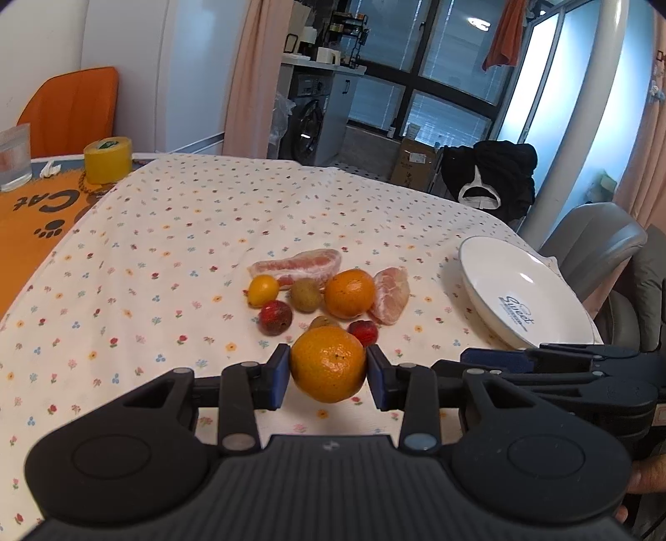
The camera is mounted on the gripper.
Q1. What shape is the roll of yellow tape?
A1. a short, round cylinder

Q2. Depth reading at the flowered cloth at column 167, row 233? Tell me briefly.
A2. Estimated at 29.5 centimeters.

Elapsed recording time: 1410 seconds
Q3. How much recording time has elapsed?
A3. 1410 seconds

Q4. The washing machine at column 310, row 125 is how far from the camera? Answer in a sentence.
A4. The camera is 181.1 centimeters from the washing machine at column 310, row 125.

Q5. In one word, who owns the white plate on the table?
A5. unknown

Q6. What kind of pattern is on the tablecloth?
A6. small scattered flowers

